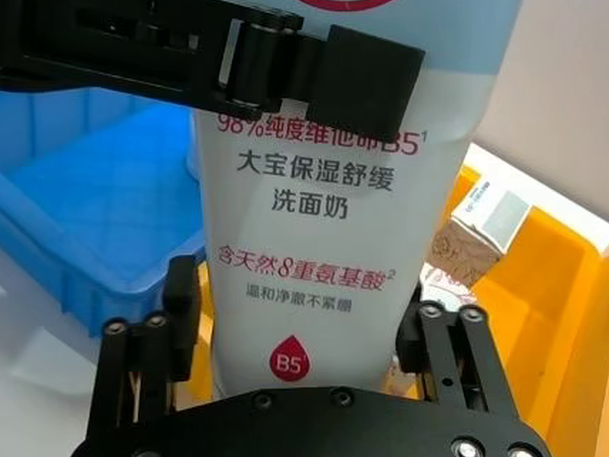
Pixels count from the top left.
[INFO] range to the surface at 4,98 (inches): 13.5
[INFO] spatial distance the surface at 231,326 to the surface at 201,248 (inches): 5.8
[INFO] the surface at 121,145/the surface at 231,326 closer to camera: surface at 231,326
[INFO] nearer the camera, the surface at 201,248 or the surface at 389,450: surface at 389,450
[INFO] the surface at 557,313 z distance from camera (inches): 14.7
[INFO] sensor-to-surface at 414,221 distance (inches): 4.5
